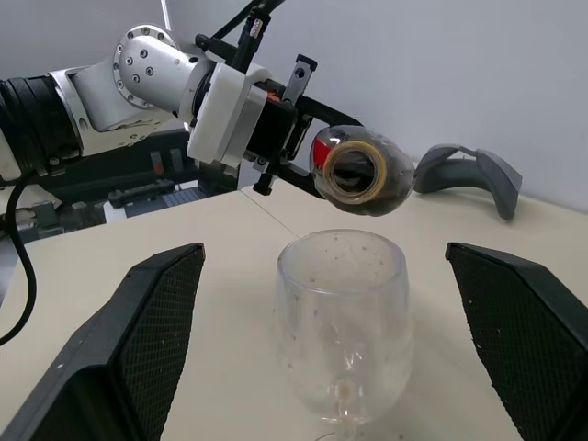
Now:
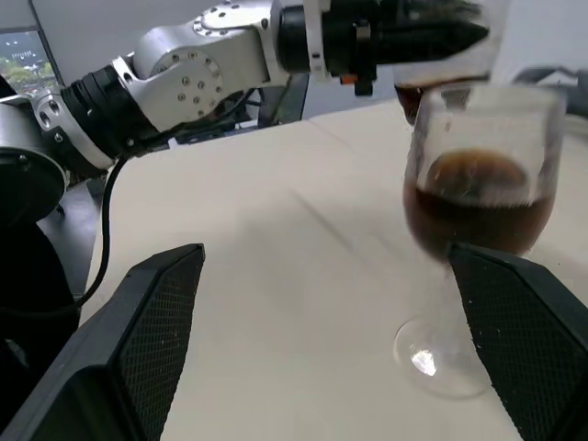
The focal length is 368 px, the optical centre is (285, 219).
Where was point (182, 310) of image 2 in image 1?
on the gripper
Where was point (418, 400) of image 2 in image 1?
out of view
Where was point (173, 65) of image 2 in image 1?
moved
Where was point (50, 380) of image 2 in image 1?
on the gripper
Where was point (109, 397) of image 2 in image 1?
on the gripper
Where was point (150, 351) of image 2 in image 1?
on the gripper
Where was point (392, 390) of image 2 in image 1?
out of view
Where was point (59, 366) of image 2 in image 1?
on the gripper
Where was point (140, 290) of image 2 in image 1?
on the gripper
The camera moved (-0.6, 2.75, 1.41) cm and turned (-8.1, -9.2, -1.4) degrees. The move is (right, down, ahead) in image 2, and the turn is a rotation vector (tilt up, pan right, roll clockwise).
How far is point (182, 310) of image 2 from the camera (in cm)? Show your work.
Same point in image 1: it moves with the camera, so can't triangulate
Estimated depth ≈ 8.4 cm
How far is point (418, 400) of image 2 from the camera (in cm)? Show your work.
Same point in image 1: out of view, so can't triangulate
Estimated depth ≈ 21.9 cm
